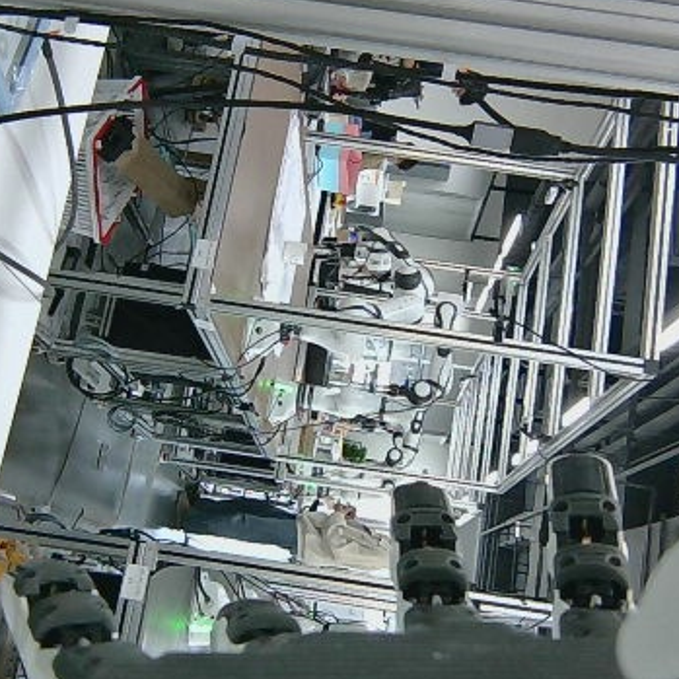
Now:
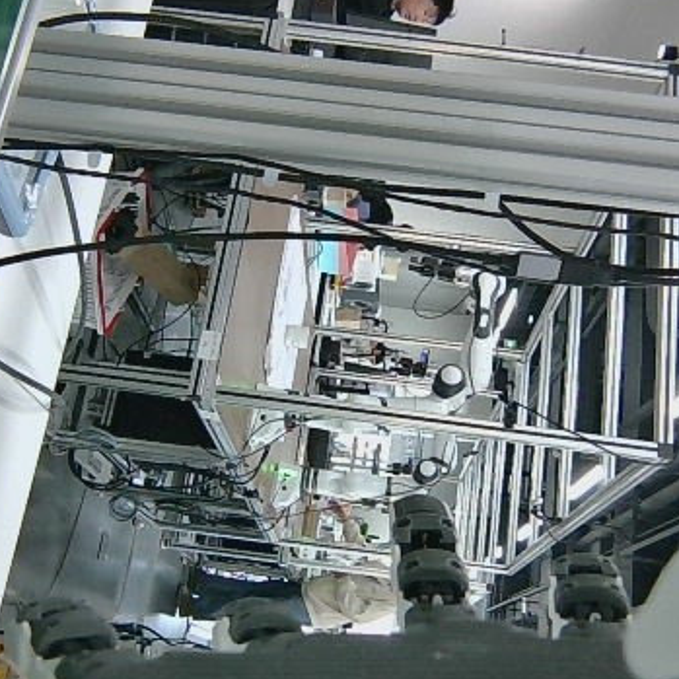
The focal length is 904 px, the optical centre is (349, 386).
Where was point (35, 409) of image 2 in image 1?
[28, 299]
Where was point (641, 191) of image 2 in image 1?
[590, 64]
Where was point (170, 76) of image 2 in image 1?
out of view
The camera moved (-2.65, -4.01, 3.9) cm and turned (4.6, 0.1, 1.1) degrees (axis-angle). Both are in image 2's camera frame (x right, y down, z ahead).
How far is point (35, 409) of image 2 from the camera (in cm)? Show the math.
Same point in image 1: (28, 299)
Lens distortion: small
Corrected for the turn = (28, 299) rotated by (-4.6, -0.1, -1.1) degrees = (27, 378)
Parallax in y = 378 - 409 = -31 px
Pixels from centre = 378 - 386 = -8 px
Depth = (focal length * move down - pixels from centre * move ahead) / parallax = (904 * (-4.01) - (-8) * 3.9) / (-31) = (-3625.04 - (-31.2)) / (-31) = -3593.84 / (-31) = 115.9 cm
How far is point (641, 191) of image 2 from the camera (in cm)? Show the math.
Same point in image 1: (590, 64)
Lens distortion: small
Corrected for the turn = (590, 64) rotated by (-4.6, -0.1, -1.1) degrees = (577, 139)
Parallax in x = 577 - 641 = -64 px
Pixels from centre = 577 - 349 = 228 px
Depth = (focal length * move right - pixels from centre * move ahead) / parallax = (904 * (-2.65) - 228 * 3.9) / (-64) = (-2395.6 - 889.2) / (-64) = -3284.8 / (-64) = 51.3 cm
